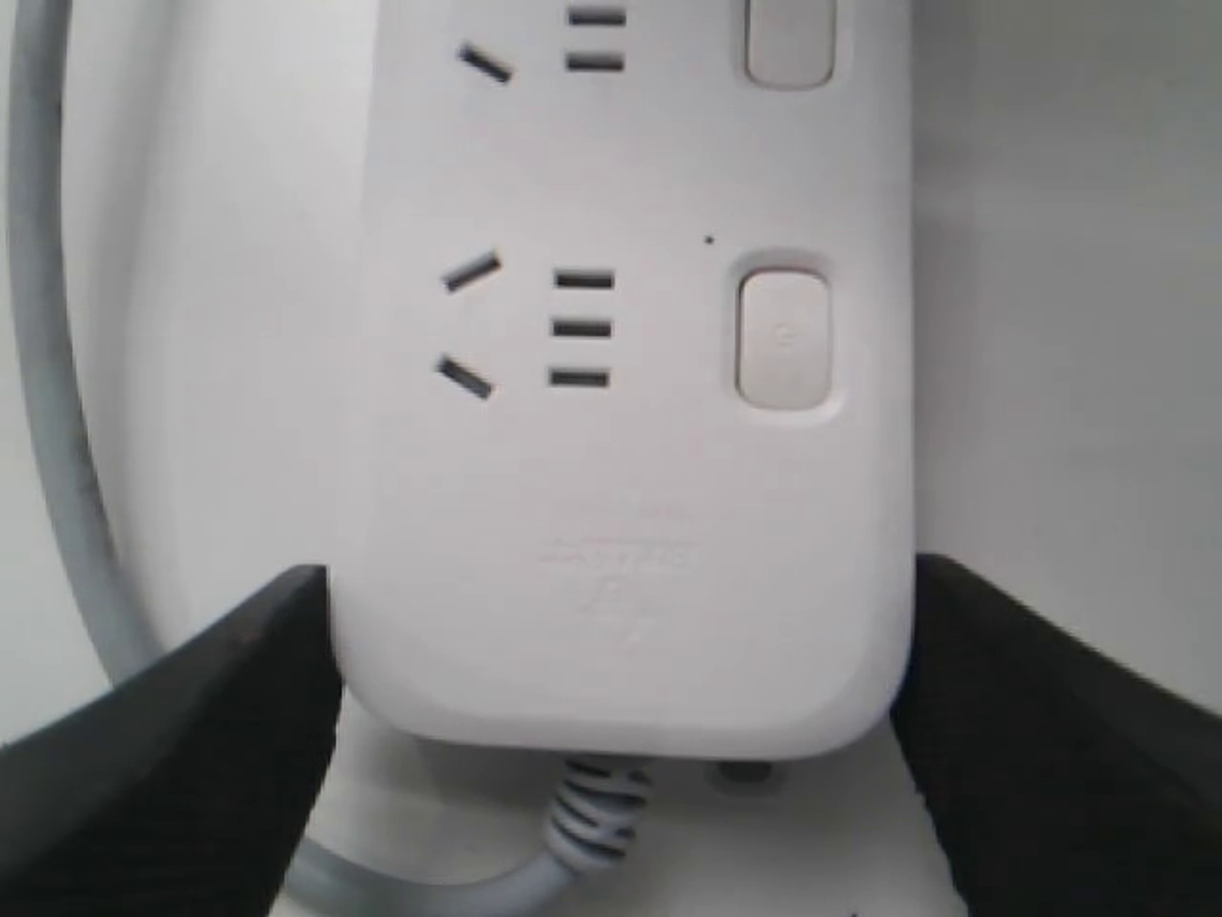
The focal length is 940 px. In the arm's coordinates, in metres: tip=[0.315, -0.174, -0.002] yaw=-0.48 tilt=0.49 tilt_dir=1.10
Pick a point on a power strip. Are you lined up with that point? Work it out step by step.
Power strip: at (625, 488)
Going straight down, the gripper lands at: (620, 666)
Gap right in the image ~ 0.001 m
Gap up in the image ~ 0.022 m
Image right, in the arm's axes = (cos(yaw), sin(yaw)) = (cos(-0.48), sin(-0.48)) = (0.887, -0.462)
Image up, in the arm's axes = (-sin(yaw), cos(yaw)) = (0.462, 0.887)
Move = gap right * image right + gap up * image up = 0.001 * (0.887, -0.462) + 0.022 * (0.462, 0.887) = (0.011, 0.019) m
Target = tip + move = (0.315, -0.174) + (0.011, 0.019) = (0.326, -0.155) m
Distance to move = sqrt(0.011**2 + 0.019**2) = 0.022 m
Lined up (within 0.02 m)? 0.022 >= 0.02, so no
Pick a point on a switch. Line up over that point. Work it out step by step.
Switch: at (783, 304)
Going straight down, the gripper lands at: (620, 666)
Gap right in the image ~ 0.020 m
Gap up in the image ~ 0.044 m
Image right, in the arm's axes = (cos(yaw), sin(yaw)) = (cos(-0.48), sin(-0.48)) = (0.887, -0.462)
Image up, in the arm's axes = (-sin(yaw), cos(yaw)) = (0.462, 0.887)
Move = gap right * image right + gap up * image up = 0.020 * (0.887, -0.462) + 0.044 * (0.462, 0.887) = (0.038, 0.030) m
Target = tip + move = (0.315, -0.174) + (0.038, 0.030) = (0.353, -0.144) m
Distance to move = sqrt(0.038**2 + 0.030**2) = 0.048 m
Already lined up (within 0.02 m)? 0.048 >= 0.02, so no
